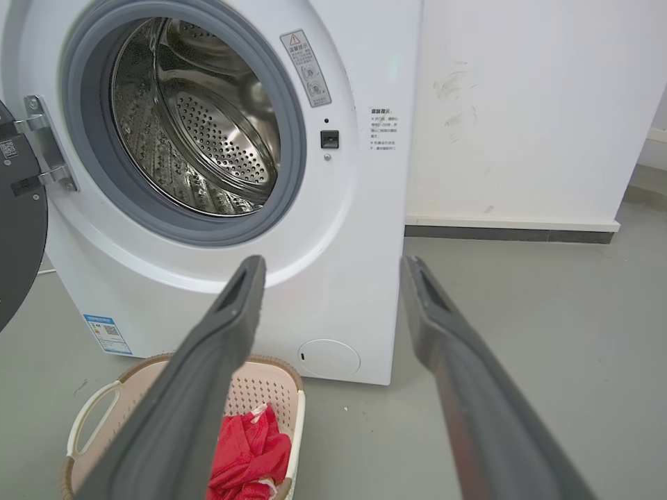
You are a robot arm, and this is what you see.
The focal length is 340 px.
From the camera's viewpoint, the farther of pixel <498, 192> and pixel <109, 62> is pixel <498, 192>.
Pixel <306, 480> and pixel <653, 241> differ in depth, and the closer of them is pixel <306, 480>.
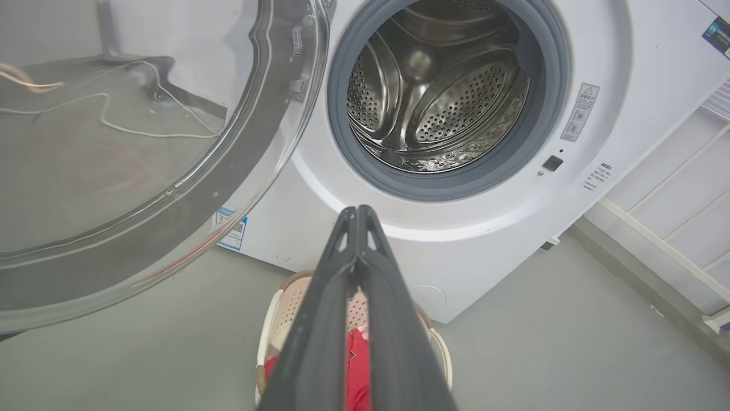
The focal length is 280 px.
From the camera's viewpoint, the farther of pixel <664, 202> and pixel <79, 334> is pixel <664, 202>.
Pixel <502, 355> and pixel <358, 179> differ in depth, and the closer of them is pixel <358, 179>.
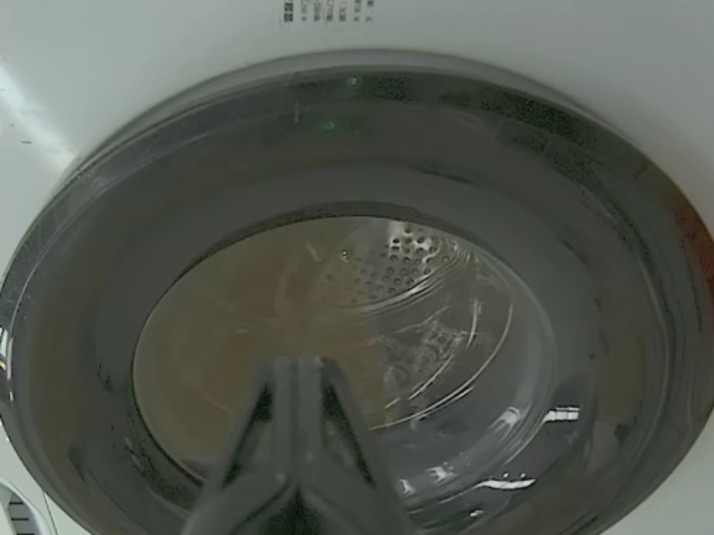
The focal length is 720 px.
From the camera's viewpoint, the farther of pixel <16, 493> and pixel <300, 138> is pixel <16, 493>.
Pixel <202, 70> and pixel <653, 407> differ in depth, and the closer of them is pixel <202, 70>.
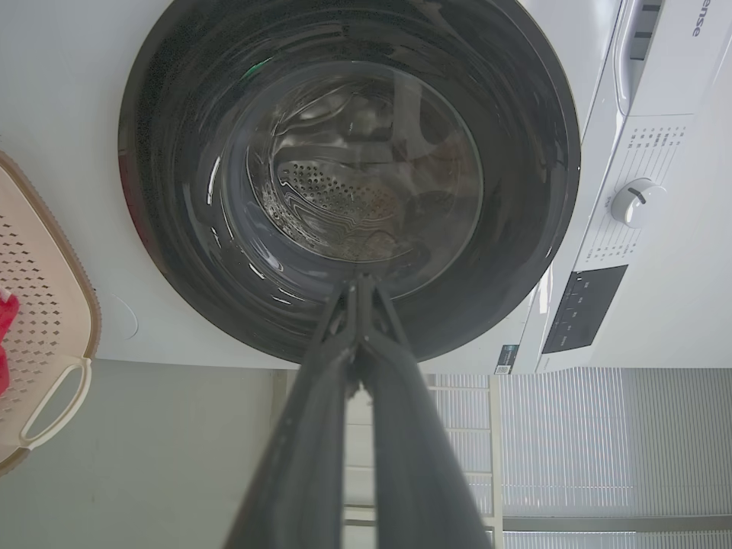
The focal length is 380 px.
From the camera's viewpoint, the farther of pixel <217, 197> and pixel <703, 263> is pixel <703, 263>.
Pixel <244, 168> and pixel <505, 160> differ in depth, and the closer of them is pixel <505, 160>.
